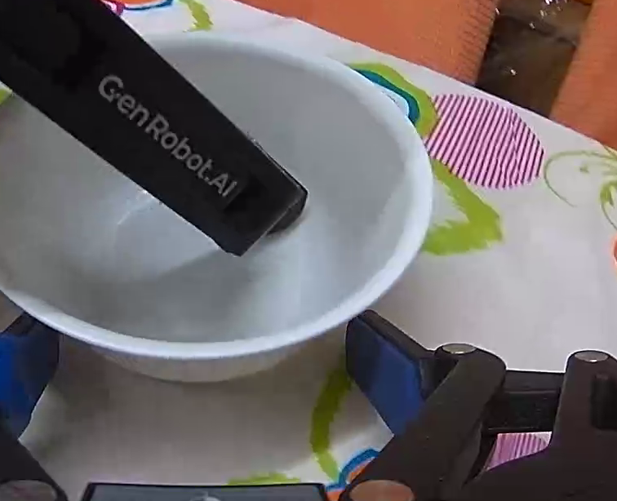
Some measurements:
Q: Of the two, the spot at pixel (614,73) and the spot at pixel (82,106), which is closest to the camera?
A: The spot at pixel (82,106).
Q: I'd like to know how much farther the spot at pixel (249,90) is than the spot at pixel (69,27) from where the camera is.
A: 0.104 m.
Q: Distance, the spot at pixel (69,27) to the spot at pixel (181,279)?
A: 0.106 m.
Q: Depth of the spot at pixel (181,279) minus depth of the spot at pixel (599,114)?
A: -0.431 m.
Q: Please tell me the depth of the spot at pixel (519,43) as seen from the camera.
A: 0.834 m.
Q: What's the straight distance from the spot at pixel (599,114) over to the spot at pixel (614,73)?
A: 0.050 m.
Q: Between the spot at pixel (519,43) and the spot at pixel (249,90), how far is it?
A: 0.764 m.
